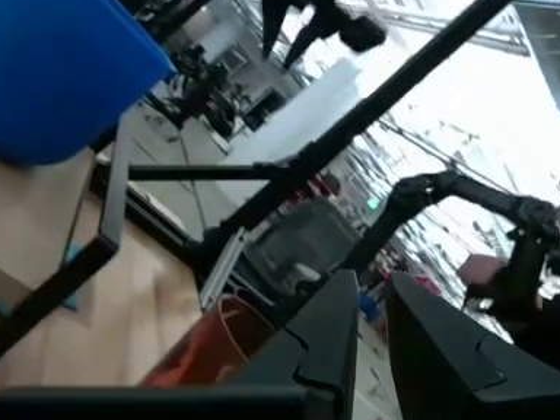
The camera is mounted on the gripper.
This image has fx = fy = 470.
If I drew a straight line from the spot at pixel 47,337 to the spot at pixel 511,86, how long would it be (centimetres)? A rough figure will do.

roughly 375 centimetres

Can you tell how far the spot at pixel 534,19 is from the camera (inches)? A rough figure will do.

roughly 104 inches

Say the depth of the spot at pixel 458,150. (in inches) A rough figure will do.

roughly 157 inches

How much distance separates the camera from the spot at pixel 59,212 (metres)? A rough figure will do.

roughly 0.25 metres

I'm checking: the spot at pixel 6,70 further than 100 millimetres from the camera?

yes

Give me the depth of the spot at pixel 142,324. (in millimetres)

roughly 561 millimetres

